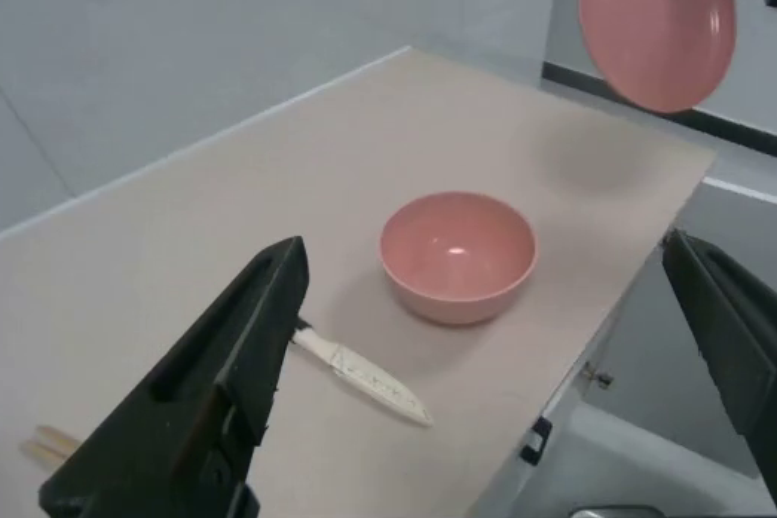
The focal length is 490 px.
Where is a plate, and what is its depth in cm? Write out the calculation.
Pixel: (655, 54)
Opposite edges: (590, 56), (731, 56)
Apparent size = 731 − 590 = 141 px
Real size ≈ 12.4 cm
Depth = focal length × real size ÷ apparent size = 490 × 12.4 ÷ 141 = 43.1 cm
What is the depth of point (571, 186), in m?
0.646
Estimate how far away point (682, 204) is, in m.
0.620
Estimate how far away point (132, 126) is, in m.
0.601
